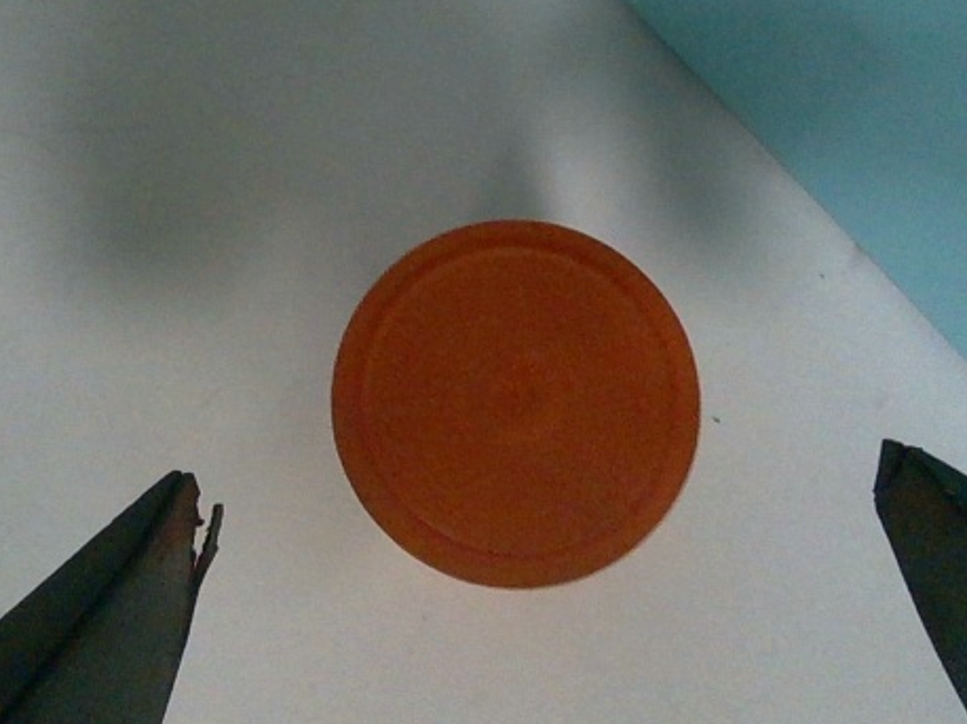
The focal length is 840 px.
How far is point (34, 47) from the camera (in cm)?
19.8
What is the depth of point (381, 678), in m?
0.17
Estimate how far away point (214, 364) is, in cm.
18.3
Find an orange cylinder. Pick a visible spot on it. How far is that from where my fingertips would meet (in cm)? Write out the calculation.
Where the fingertips would meet: pixel (502, 479), depth ≈ 10.0 cm
Orange cylinder: pixel (518, 399), depth ≈ 10.3 cm
Ahead = object depth − fingertip depth = 10.3 − 10.0 = 0.3 cm
Right of the fingertips ≈ 0.2 cm
Down from the fingertips ≈ -0.9 cm
Distance = √(ahead² + right² + down²) = √(0.3² + 0.2² + (-0.9)²) = 1.0 cm
